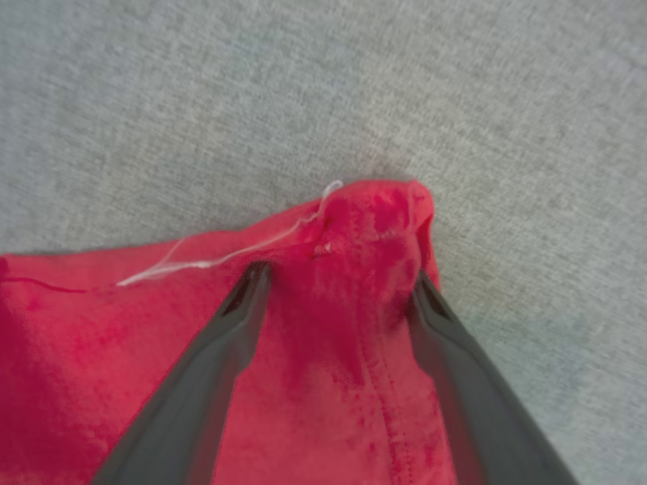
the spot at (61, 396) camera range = 10.6 cm
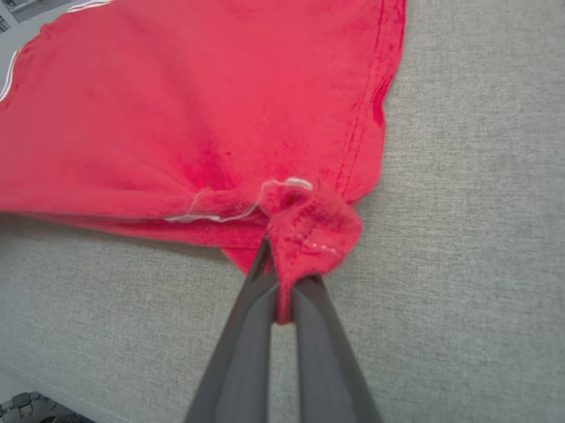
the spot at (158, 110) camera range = 21.0 cm
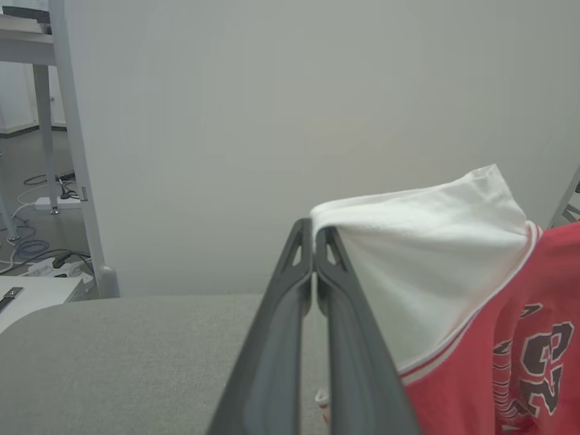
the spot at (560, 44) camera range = 55.9 cm
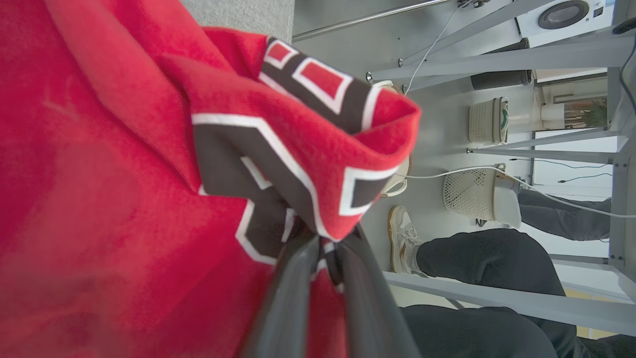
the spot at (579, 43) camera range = 47.1 cm
